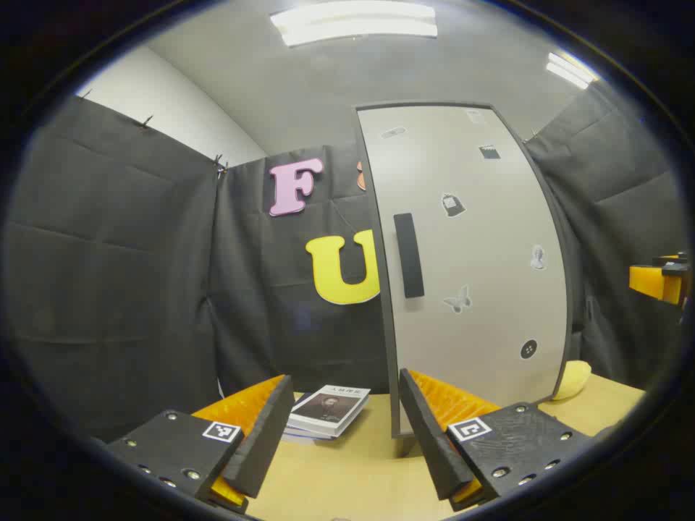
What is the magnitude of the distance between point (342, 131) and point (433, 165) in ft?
9.091

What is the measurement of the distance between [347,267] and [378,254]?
0.621 m

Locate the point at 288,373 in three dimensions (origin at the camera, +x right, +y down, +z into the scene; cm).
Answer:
(-28.8, 63.4, 98.8)

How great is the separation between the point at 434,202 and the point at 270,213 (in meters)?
0.964

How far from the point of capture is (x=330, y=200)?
116.2cm

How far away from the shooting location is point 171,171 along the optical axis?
0.893m

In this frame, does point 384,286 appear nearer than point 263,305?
Yes

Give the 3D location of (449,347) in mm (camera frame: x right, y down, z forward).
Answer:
(196, 189, 384)

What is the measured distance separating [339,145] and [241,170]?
0.651m

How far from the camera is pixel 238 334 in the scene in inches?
40.97

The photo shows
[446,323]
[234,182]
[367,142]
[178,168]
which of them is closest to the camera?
[446,323]

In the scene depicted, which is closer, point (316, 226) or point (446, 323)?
point (446, 323)

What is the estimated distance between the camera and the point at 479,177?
1.384ft

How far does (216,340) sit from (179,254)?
0.550m

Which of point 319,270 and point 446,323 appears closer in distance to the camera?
point 446,323

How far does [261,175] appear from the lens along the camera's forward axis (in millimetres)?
1249

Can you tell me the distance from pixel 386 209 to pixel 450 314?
0.263m

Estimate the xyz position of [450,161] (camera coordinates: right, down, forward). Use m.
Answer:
(0.234, -0.254, 0.442)

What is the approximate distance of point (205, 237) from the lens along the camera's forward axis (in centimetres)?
112.1

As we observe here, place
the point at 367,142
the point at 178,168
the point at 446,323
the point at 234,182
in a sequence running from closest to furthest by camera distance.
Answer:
the point at 446,323 < the point at 367,142 < the point at 178,168 < the point at 234,182

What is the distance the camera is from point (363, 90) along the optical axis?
73.01 inches

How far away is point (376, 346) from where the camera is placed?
37.45 inches

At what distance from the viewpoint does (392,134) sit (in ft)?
1.587
